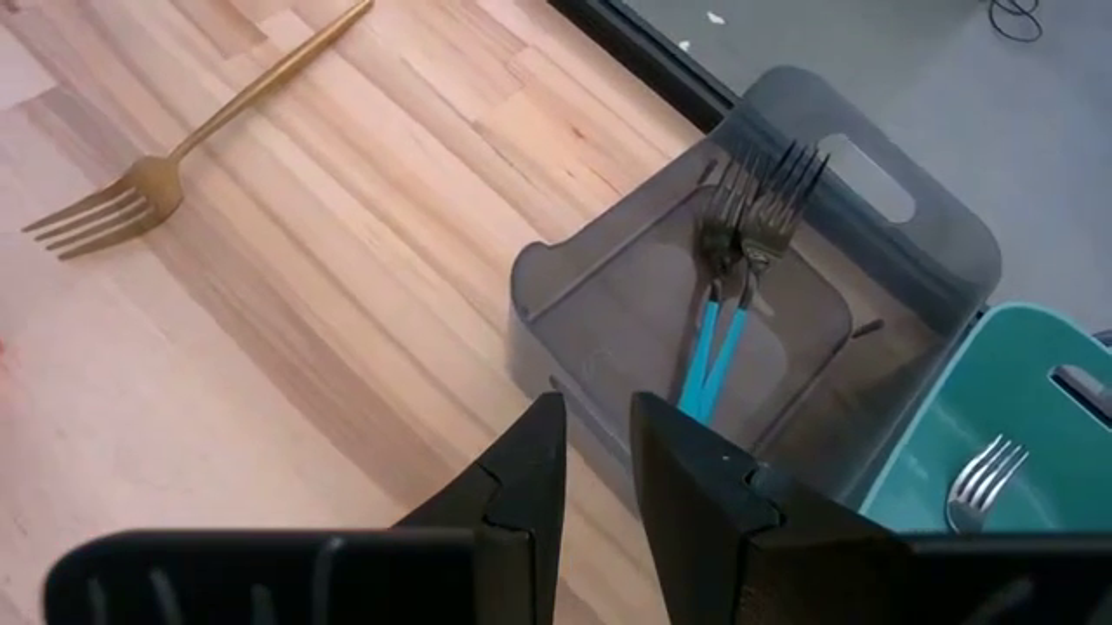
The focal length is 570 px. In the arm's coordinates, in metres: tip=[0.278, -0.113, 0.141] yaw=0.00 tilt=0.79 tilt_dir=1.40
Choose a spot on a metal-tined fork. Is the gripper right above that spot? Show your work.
Metal-tined fork: at (991, 469)
Where the gripper would land: (518, 498)
Error right in the image ≈ 0.246 m
Error up in the image ≈ 0.018 m
Image right, in the arm's axes = (cos(yaw), sin(yaw)) = (cos(0.00), sin(0.00)) = (1.000, 0.000)
Image up, in the arm's axes = (-sin(yaw), cos(yaw)) = (0.000, 1.000)
Move = error right × image right + error up × image up = 0.246 × (1.000, 0.000) + 0.018 × (0.000, 1.000) = (0.246, 0.018) m
Goal = tip + move = (0.278, -0.113) + (0.246, 0.018) = (0.524, -0.095) m
Length of the move = √(0.246² + 0.018²) = 0.247 m
Lined up (within 0.02 m)? 0.247 ≥ 0.02, so no
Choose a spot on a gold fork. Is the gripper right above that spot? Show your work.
Gold fork: at (136, 202)
Where the gripper would land: (518, 498)
Error right in the image ≈ -0.179 m
Error up in the image ≈ 0.122 m
Image right, in the arm's axes = (cos(yaw), sin(yaw)) = (cos(0.00), sin(0.00)) = (1.000, 0.000)
Image up, in the arm's axes = (-sin(yaw), cos(yaw)) = (0.000, 1.000)
Move = error right × image right + error up × image up = -0.179 × (1.000, 0.000) + 0.122 × (0.000, 1.000) = (-0.179, 0.122) m
Goal = tip + move = (0.278, -0.113) + (-0.179, 0.122) = (0.099, 0.009) m
Length of the move = √((-0.179)² + 0.122²) = 0.217 m
Lined up (within 0.02 m)? 0.217 ≥ 0.02, so no
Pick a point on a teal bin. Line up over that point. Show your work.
Teal bin: at (998, 393)
Where the gripper would land: (518, 498)
Error right in the image ≈ 0.242 m
Error up in the image ≈ 0.053 m
Image right, in the arm's axes = (cos(yaw), sin(yaw)) = (cos(0.00), sin(0.00)) = (1.000, 0.000)
Image up, in the arm's axes = (-sin(yaw), cos(yaw)) = (0.000, 1.000)
Move = error right × image right + error up × image up = 0.242 × (1.000, 0.000) + 0.053 × (0.000, 1.000) = (0.242, 0.053) m
Goal = tip + move = (0.278, -0.113) + (0.242, 0.053) = (0.520, -0.060) m
Length of the move = √(0.242² + 0.053²) = 0.248 m
Lined up before the move (within 0.02 m)? 0.248 ≥ 0.02, so no
